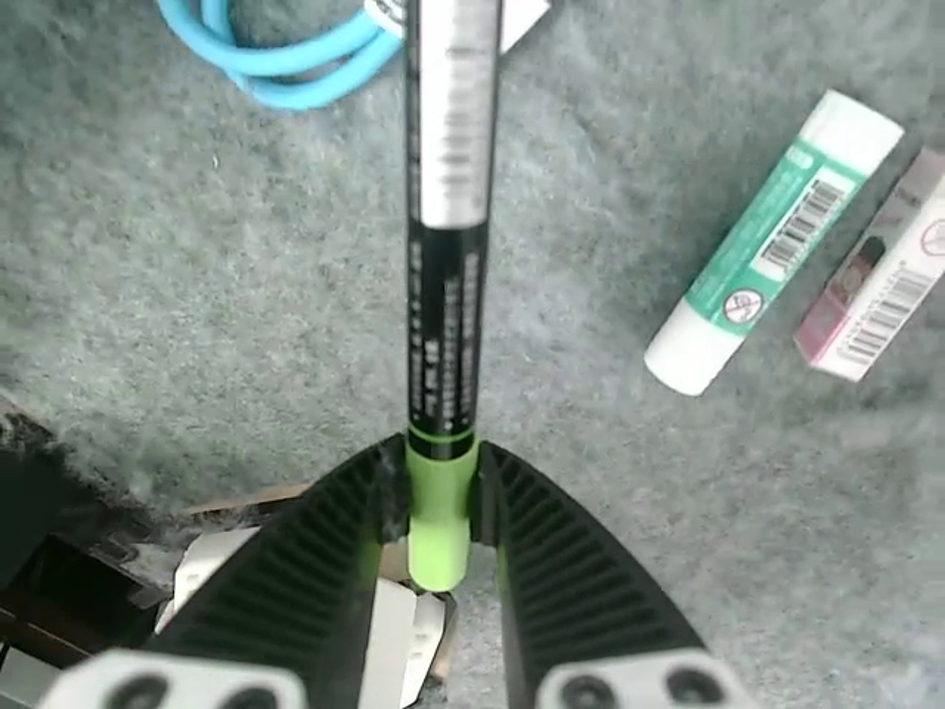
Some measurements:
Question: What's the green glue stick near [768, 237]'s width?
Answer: Around 0.7 in across.

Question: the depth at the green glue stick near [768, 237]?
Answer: About 6.4 in.

